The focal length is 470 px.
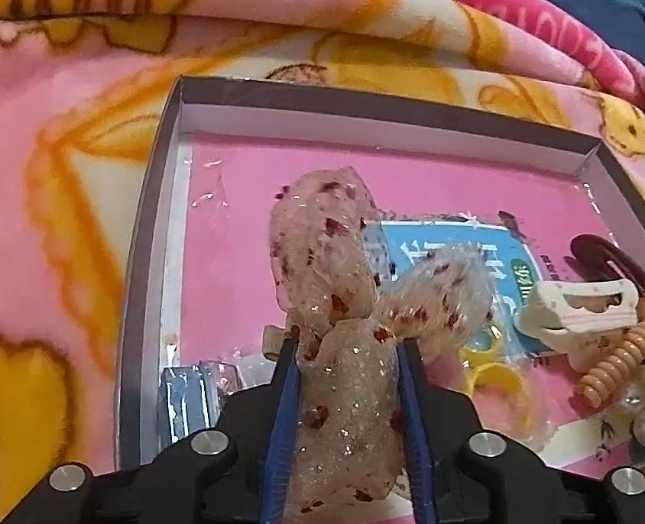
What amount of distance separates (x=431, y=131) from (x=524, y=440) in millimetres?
192

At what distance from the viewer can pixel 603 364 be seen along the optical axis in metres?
0.199

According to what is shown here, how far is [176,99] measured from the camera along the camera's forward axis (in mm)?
230

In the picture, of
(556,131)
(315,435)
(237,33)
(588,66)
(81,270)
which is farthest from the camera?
(588,66)

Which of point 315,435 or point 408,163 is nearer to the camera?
point 315,435

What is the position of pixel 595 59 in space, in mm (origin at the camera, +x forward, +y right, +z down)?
(412, 293, -217)

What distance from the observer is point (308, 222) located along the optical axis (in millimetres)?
132

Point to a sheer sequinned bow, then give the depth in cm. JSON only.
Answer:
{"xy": [342, 321], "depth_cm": 12.9}

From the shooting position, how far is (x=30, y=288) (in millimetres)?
178

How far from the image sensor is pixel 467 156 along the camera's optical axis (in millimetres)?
301

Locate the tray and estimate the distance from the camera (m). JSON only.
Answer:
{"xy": [388, 115], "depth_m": 0.272}

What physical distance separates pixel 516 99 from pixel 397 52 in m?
0.112

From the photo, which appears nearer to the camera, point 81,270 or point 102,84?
point 81,270

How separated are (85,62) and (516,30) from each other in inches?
14.60

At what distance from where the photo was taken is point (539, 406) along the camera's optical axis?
0.189 metres

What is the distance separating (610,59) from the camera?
410mm

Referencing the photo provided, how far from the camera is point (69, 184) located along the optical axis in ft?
0.703

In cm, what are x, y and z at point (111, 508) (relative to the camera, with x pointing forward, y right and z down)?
(6.6, -3.6, 4.2)

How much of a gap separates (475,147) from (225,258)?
0.184m
